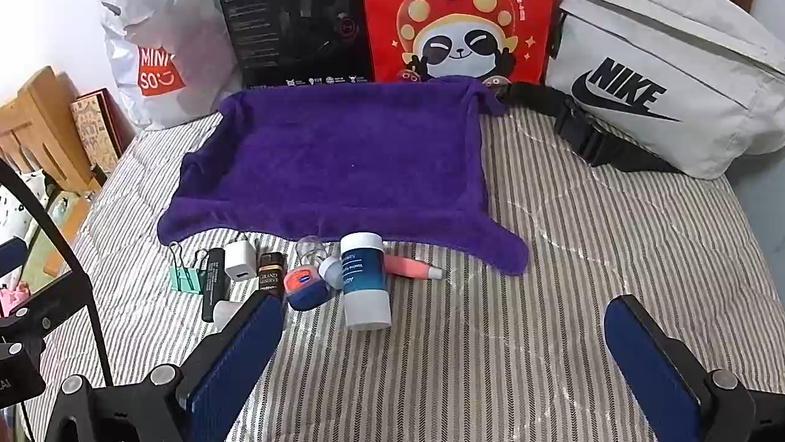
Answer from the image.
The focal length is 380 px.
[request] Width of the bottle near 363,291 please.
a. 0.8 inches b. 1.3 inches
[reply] b
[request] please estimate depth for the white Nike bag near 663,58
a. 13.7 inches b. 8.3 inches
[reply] a
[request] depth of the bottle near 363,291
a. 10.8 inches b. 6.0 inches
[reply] a
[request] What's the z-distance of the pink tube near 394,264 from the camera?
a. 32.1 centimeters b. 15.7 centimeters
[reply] a
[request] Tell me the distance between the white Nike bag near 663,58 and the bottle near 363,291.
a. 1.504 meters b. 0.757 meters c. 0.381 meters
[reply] c
